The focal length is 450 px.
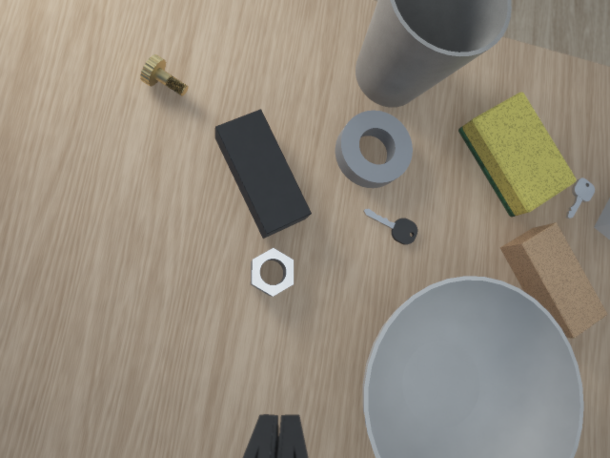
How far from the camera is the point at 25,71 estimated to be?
0.353 meters

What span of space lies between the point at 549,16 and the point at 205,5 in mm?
1196

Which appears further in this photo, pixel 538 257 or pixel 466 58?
pixel 538 257

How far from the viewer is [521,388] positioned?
0.373 metres

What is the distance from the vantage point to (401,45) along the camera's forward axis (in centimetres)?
31.1

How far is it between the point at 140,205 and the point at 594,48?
54.10 inches

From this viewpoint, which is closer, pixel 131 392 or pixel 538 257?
pixel 131 392

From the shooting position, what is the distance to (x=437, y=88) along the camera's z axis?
423 millimetres

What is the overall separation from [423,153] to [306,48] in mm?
140

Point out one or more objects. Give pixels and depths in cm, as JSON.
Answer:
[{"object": "cup", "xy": [416, 62], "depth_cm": 31.9}, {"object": "nut", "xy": [285, 266], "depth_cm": 35.2}, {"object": "block", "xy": [261, 173], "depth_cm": 34.9}, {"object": "bowl", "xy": [472, 377], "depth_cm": 38.2}, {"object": "key", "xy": [396, 227], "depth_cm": 39.0}, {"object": "box", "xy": [555, 278], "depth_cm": 38.1}]

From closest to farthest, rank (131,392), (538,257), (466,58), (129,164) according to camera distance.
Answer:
(466,58)
(131,392)
(129,164)
(538,257)

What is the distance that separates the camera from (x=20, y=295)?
32.8cm

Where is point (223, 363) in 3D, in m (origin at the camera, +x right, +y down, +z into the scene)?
(-0.062, 0.103, 0.349)

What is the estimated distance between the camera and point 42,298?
1.086ft

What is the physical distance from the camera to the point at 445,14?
0.367 metres

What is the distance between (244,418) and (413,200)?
22.7 centimetres

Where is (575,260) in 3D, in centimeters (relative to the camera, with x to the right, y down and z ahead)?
(23.0, 2.7, 38.7)

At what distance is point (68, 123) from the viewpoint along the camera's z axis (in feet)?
1.159
